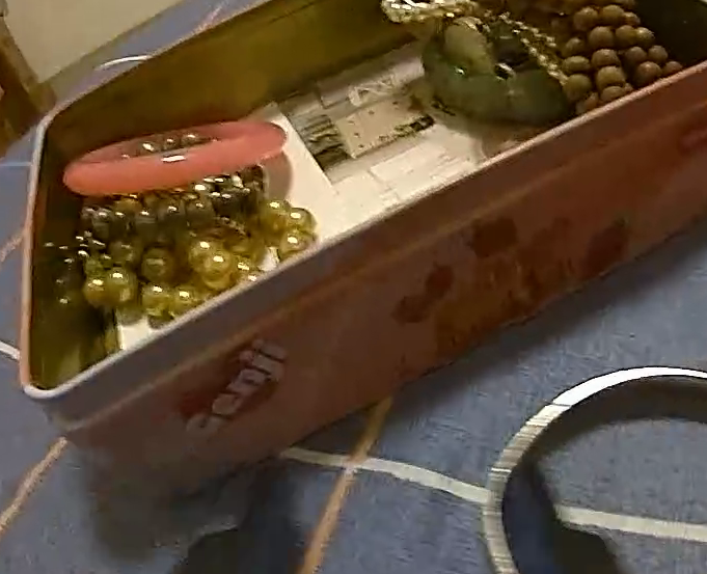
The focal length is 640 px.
Q1. Compare the surface at (18,129) with the surface at (641,291): which one is closer to the camera? Use a full sentence.
A1. Of the surface at (18,129) and the surface at (641,291), the lower depth value goes to the surface at (641,291).

Q2. What's the camera's distance to the surface at (472,305)? Use a full sentence.
A2. The surface at (472,305) lies at roughly 143 mm from the camera.

Q3. Taking 83 mm as the threshold, is the surface at (175,481) beyond it from the camera?
A3. yes

Q4. how far away is the surface at (271,42) from the camera in this shot
Use a full sentence.
A4. The depth of the surface at (271,42) is 241 mm.

Q5. Give the 3D distance separating the surface at (18,129) and the surface at (641,291). Use a full sentence.
A5. In the real scene, the surface at (18,129) and the surface at (641,291) are separated by 2016 mm, point to point.

